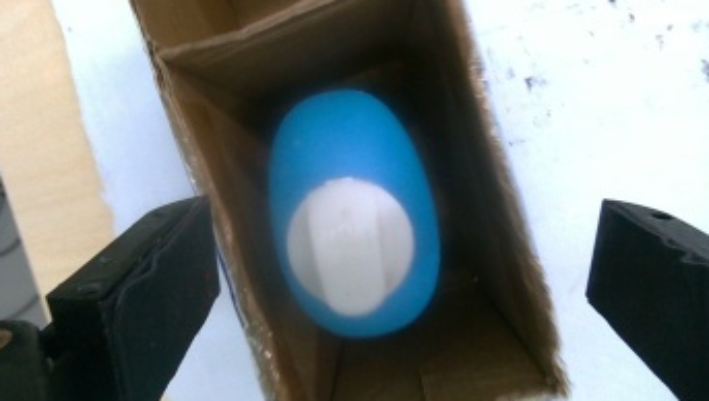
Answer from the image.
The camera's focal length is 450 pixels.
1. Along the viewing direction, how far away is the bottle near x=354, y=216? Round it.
11 centimetres.
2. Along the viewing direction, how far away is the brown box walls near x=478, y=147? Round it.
16 centimetres.
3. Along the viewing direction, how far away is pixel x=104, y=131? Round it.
32 centimetres.
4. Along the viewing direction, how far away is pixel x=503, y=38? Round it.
30 centimetres.
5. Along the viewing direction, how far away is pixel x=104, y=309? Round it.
6 centimetres.
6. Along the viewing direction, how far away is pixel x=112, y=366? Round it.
6 centimetres.
